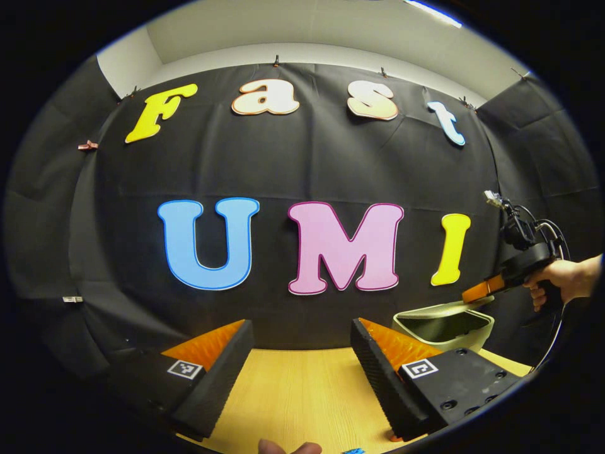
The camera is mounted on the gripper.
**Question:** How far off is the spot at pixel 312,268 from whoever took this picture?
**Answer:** Close to 57.1 centimeters.

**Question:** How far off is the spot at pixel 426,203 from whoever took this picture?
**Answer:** Close to 59.4 centimeters.

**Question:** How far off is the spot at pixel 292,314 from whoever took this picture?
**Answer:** Close to 57.6 centimeters.

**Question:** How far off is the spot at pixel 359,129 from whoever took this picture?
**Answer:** Close to 58.0 centimeters.

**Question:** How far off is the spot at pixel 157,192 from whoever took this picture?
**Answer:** Close to 52.6 centimeters.

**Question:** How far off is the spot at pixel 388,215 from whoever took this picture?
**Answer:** Close to 58.5 centimeters.

